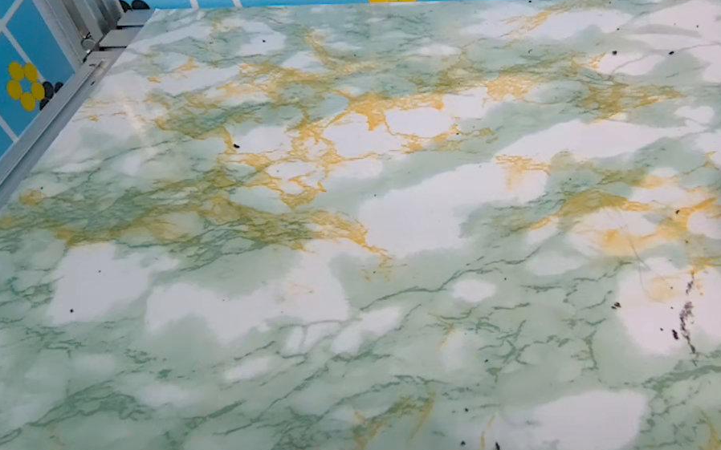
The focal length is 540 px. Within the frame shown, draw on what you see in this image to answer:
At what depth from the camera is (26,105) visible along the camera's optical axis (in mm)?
408

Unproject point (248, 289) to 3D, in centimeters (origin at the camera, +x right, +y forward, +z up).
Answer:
(-4.5, 24.0, -2.6)

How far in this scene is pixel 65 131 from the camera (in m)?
0.338

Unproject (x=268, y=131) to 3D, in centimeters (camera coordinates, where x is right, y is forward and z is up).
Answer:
(-4.8, 31.2, 4.9)

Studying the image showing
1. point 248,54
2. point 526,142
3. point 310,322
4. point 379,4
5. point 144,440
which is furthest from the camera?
point 379,4

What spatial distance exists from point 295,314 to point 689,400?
0.500 ft

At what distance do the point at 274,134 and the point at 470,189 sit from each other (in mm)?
116

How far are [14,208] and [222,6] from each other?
0.730 feet

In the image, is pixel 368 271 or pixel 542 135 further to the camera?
pixel 542 135

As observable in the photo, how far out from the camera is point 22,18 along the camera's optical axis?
0.406 metres

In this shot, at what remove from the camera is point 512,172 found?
0.862 ft

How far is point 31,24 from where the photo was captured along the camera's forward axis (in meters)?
0.412

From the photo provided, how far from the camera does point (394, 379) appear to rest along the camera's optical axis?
0.201 m

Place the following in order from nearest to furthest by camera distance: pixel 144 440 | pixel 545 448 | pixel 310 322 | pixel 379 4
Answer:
pixel 545 448
pixel 144 440
pixel 310 322
pixel 379 4

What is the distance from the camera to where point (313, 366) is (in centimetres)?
21.0

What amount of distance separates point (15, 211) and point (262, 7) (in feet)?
0.743

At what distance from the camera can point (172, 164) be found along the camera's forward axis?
305 millimetres

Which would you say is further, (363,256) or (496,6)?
(496,6)

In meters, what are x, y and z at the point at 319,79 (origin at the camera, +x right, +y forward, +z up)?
(-0.022, 0.342, 0.085)

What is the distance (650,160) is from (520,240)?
85 millimetres

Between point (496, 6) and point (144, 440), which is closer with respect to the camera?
point (144, 440)

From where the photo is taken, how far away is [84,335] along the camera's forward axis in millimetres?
239

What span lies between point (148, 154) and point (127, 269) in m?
0.078
